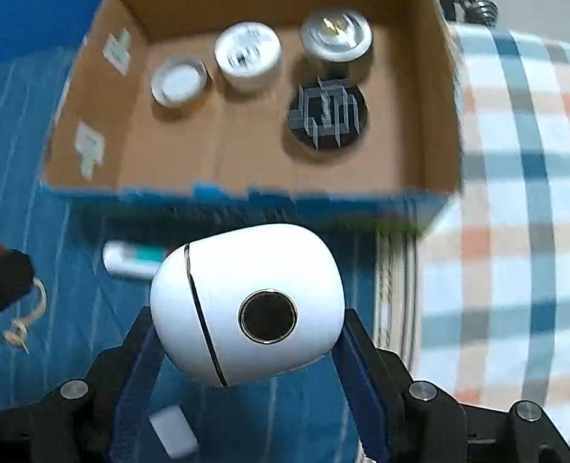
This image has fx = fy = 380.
Of the spot at pixel (185, 103) and the spot at pixel (397, 416), which lies nearer to the camera? Answer in a sentence. Looking at the spot at pixel (185, 103) and the spot at pixel (397, 416), what sits nearer the lens is the spot at pixel (397, 416).
what's the real distance the spot at pixel (261, 397) to the spot at pixel (397, 416)
Report lengths in centimeters. Answer in a sentence. Between the spot at pixel (261, 397) and the spot at pixel (397, 416), the distance is 27.0 cm.
For this image, determine the depth of the spot at pixel (433, 40). Report lengths in centimeters. Answer in a sentence. The distance from the camera to the spot at pixel (433, 40) is 27.2 cm.
When you look at this photo, can you tell me which of the two, the spot at pixel (364, 262) or the spot at pixel (15, 218), is positioned farther away from the camera that took it? Answer in a sentence. Seen from the camera, of the spot at pixel (364, 262) and the spot at pixel (15, 218) the further one is the spot at pixel (15, 218).
Estimate how far from the lens the spot at pixel (135, 266) is. Report lengths in centimeters. Answer in a sentence. The spot at pixel (135, 266) sits 34.3 cm from the camera.
Looking at this photo, what's the depth of the spot at pixel (261, 397)? Report lengths in centimeters. Answer in a sentence. The camera sees the spot at pixel (261, 397) at a depth of 31.9 cm.
Tell me the distance between the spot at pixel (135, 266) and the spot at pixel (185, 103). Report lengths in centimeters. Answer in a sentence. Measured point to point, the spot at pixel (135, 266) and the spot at pixel (185, 103) are 17.5 cm apart.
Next, the distance between the spot at pixel (364, 262) and the spot at pixel (15, 218). Report lengths in centimeters. Answer in a sentence. As the crow flies, the spot at pixel (364, 262) to the spot at pixel (15, 218) is 43.6 cm.
